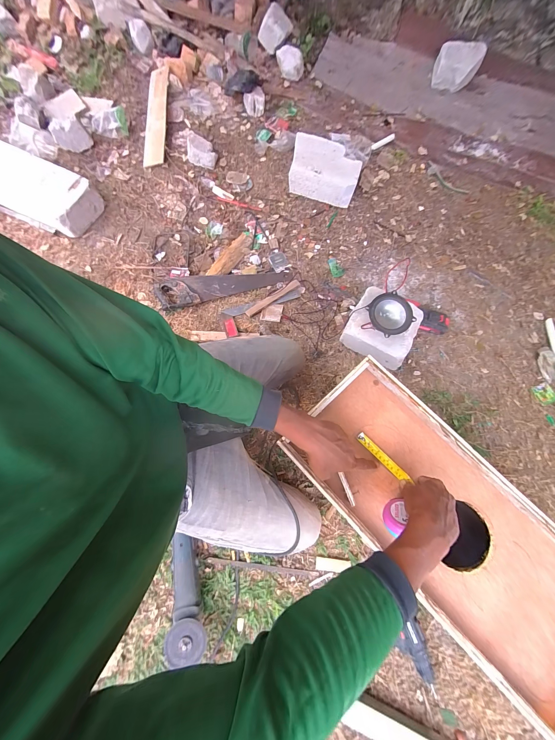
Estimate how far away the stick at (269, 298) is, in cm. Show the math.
Edge pixels: (246, 315), (299, 281)
Actual size: about 22.8 cm
Size in pixels = sqrt((299 - 246)^2 + (315 - 281)^2) = 63 px
Focal length: about 260 px
Distance from the camera = focal length * actual size / size in pixels = 260 * 22.8 / 63 = 94.1 cm
